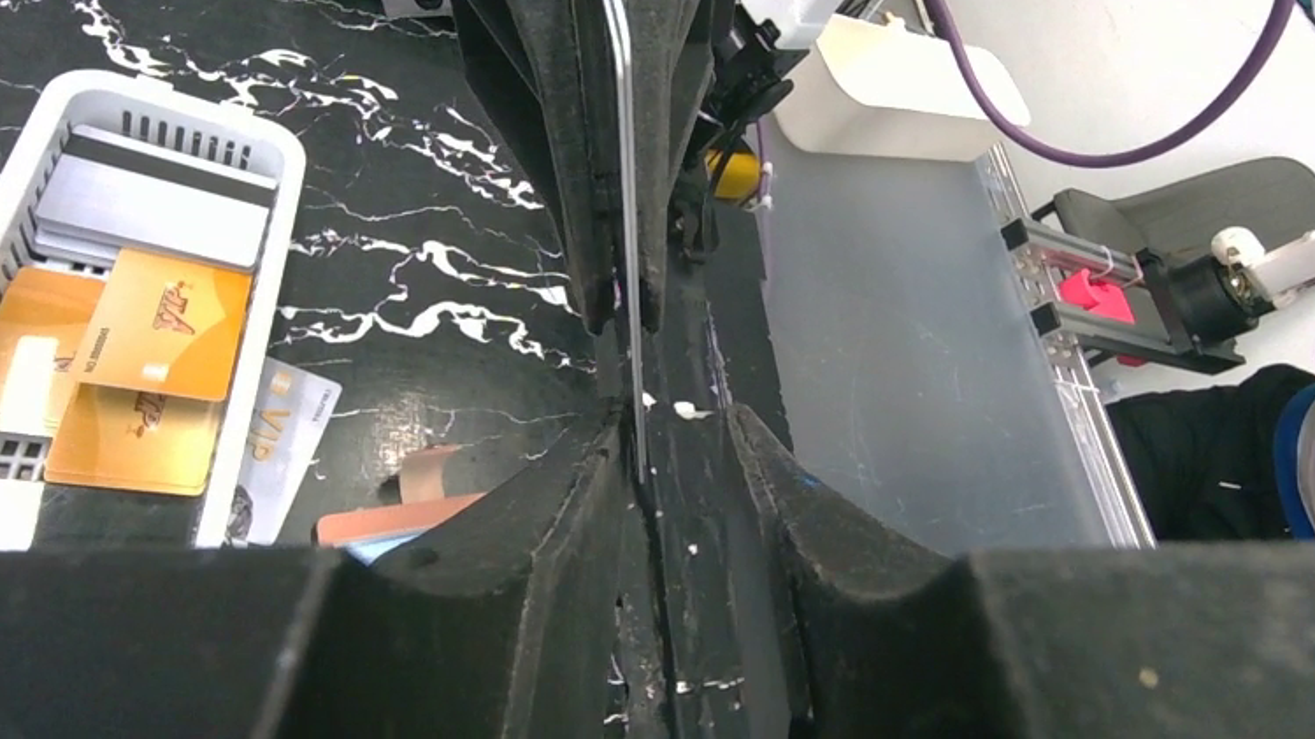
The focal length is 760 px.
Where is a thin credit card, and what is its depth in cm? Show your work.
Position in the image: (134, 439)
Edges: (126, 488), (140, 391)
Apparent size = √((140 - 126)² + (488 - 391)²) = 98 px
Real size ≈ 4.1 cm
Depth = focal length × real size / apparent size = 760 × 4.1 / 98 = 31.8 cm
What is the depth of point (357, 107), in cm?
46.5
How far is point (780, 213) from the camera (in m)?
0.652
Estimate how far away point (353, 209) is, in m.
0.434
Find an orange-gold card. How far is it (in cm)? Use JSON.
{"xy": [160, 343], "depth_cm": 32.0}
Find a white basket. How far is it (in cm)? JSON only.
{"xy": [123, 106], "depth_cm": 35.4}
